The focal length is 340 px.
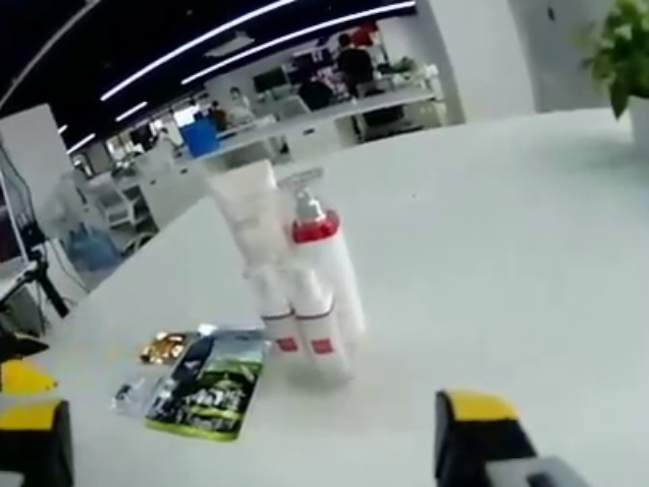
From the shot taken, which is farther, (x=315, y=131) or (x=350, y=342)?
(x=315, y=131)

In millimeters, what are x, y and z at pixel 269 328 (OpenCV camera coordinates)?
(-42, 67, 255)

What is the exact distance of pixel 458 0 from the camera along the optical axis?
1.91m

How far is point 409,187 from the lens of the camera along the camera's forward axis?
0.64 m

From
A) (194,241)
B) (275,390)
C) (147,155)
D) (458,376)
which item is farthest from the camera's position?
(147,155)

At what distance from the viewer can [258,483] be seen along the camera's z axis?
0.642 feet

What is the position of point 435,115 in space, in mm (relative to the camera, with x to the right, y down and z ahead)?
(1162, -1263, 3068)

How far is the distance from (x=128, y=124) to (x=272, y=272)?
5829mm

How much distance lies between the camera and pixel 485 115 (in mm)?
2349

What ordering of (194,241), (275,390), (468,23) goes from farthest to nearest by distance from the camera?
(468,23) > (194,241) > (275,390)

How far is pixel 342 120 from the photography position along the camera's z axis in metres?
2.61

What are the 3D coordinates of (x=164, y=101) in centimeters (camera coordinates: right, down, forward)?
(-256.0, -244.2, 475.6)

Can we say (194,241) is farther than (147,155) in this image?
No

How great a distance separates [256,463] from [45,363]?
46.2cm

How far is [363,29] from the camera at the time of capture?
16.060 ft

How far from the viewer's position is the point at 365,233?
20.38 inches

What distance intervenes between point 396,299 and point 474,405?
0.27m

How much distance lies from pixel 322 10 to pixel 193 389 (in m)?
6.01

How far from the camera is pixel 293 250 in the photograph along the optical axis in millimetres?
270

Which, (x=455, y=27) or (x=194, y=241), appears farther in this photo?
(x=455, y=27)

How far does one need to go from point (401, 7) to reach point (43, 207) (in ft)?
20.91

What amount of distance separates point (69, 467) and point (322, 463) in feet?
0.61

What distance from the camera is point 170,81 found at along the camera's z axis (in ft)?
15.37
